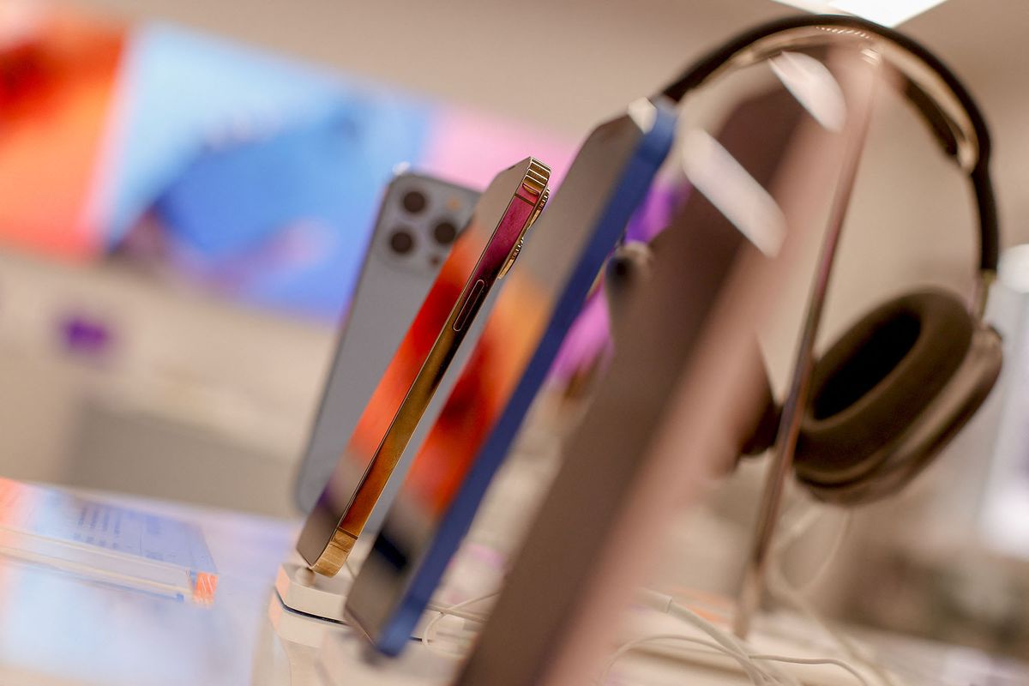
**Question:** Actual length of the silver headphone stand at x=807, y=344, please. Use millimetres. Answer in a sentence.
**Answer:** The length of the silver headphone stand at x=807, y=344 is about 228 mm.

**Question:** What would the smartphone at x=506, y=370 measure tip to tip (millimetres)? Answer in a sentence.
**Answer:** The object referred to as the smartphone at x=506, y=370 is roughly 158 mm long.

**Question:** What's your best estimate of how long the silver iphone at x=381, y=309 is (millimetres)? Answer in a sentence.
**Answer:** In real life, the silver iphone at x=381, y=309 is about 152 mm long.

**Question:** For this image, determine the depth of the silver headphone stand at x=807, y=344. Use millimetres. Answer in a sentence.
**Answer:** From the lens, the silver headphone stand at x=807, y=344 is about 532 mm away.

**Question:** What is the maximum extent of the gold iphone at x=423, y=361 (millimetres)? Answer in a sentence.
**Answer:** Judging from the image, the gold iphone at x=423, y=361 is about 142 mm long.

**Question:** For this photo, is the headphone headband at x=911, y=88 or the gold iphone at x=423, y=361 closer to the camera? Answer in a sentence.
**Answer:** Of the headphone headband at x=911, y=88 and the gold iphone at x=423, y=361, nearest the camera position is the gold iphone.

